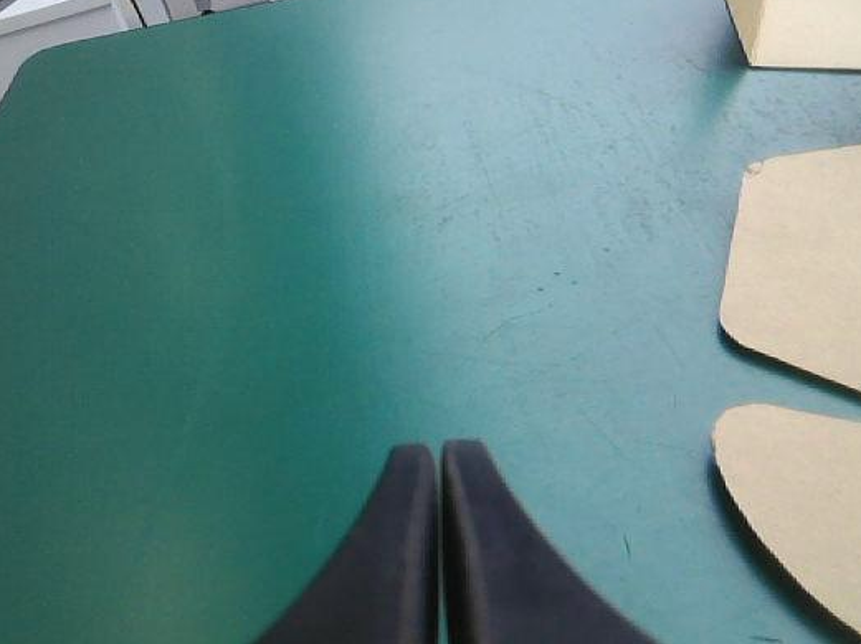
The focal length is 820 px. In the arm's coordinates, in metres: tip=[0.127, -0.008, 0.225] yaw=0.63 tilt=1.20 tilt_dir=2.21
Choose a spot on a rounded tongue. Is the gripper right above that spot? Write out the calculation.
Rounded tongue: at (850, 542)
Spot straight below the gripper: below the image
Error right in the image ≈ 0.134 m
Error up in the image ≈ 0.080 m
Image right, in the arm's axes = (cos(yaw), sin(yaw)) = (cos(0.63), sin(0.63)) = (0.808, 0.589)
Image up, in the arm's axes = (-sin(yaw), cos(yaw)) = (-0.589, 0.808)
Move = error right × image right + error up × image up = 0.134 × (0.808, 0.589) + 0.080 × (-0.589, 0.808) = (0.061, 0.144) m
Target = tip + move = (0.127, -0.008) + (0.061, 0.144) = (0.188, 0.136) m
Length of the move = √(0.061² + 0.144²) = 0.156 m
Lined up (within 0.02 m)? 0.156 ≥ 0.02, so no
